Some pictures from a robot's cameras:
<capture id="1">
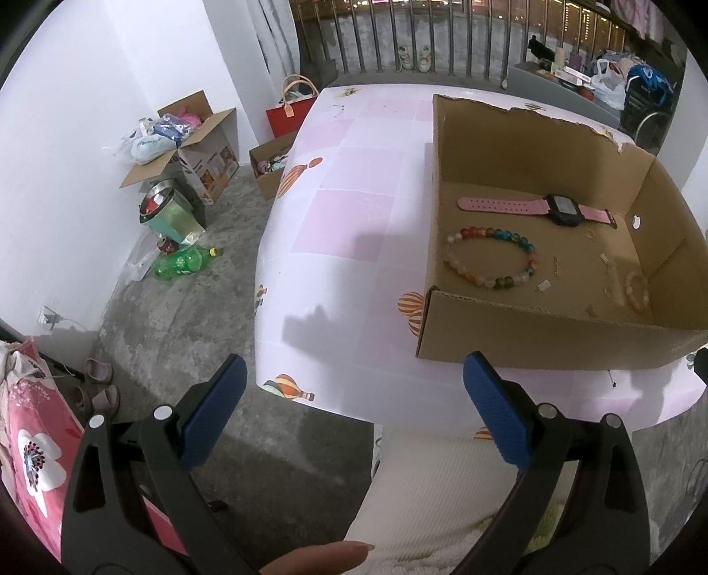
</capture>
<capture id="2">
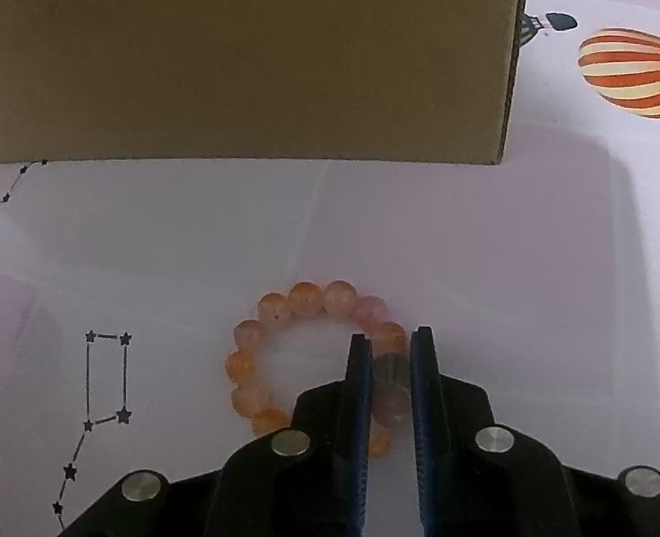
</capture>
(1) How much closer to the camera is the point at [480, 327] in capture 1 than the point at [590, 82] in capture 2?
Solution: 3.5 centimeters.
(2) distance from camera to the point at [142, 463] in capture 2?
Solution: 12.8 centimeters.
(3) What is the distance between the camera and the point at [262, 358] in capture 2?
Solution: 13.5 centimeters.
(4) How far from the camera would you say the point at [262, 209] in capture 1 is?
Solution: 100.6 centimeters.
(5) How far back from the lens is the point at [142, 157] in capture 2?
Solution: 18.3 centimeters.
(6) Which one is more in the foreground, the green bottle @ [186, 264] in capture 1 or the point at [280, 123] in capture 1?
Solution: The green bottle @ [186, 264] in capture 1.
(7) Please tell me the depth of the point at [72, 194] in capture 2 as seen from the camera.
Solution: 18.5 centimeters.
